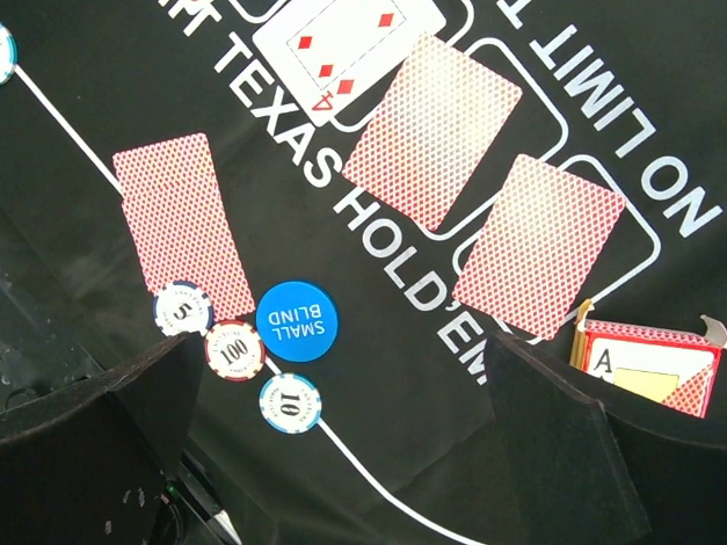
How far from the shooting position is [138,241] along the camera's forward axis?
0.309m

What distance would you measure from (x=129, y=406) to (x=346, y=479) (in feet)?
0.807

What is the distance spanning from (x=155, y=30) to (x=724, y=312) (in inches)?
13.87

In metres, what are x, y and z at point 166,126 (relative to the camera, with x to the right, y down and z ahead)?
(-0.117, -0.086, 0.293)

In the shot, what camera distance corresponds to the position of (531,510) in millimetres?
111

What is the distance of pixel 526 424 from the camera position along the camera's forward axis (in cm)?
11.2

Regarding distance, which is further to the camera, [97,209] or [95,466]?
[97,209]

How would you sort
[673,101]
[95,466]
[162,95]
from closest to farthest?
[95,466] → [673,101] → [162,95]

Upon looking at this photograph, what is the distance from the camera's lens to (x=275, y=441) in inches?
12.62

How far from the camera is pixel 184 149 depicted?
29.5cm

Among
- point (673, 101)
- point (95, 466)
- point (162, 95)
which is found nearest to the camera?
point (95, 466)

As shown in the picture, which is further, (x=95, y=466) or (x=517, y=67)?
(x=517, y=67)

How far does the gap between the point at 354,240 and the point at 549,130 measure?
0.395 feet

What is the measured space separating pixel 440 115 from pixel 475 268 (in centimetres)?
8.7

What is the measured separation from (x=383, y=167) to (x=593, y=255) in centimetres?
12.5

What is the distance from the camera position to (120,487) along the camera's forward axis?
9.6 centimetres

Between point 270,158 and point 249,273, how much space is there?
0.228 ft

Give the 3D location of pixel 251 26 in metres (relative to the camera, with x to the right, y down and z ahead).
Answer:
(-0.063, -0.137, 0.277)

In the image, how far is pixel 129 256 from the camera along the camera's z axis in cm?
31.1

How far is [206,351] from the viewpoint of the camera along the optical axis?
31.4 centimetres

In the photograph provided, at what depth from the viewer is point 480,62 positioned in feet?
0.874

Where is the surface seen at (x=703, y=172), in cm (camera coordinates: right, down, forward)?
(17.5, -5.2, 26.2)

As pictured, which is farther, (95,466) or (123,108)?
(123,108)
